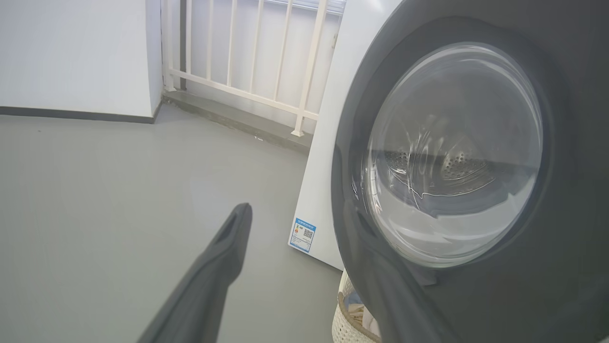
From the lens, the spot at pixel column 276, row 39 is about 1.43 m away.
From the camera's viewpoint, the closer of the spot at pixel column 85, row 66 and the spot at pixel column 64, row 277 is the spot at pixel column 64, row 277.
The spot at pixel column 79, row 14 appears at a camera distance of 1.12 m.
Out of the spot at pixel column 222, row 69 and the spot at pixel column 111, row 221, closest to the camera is the spot at pixel column 111, row 221.
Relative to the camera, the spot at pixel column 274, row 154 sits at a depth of 1.48 m.
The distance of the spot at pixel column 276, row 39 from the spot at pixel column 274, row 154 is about 0.71 m.
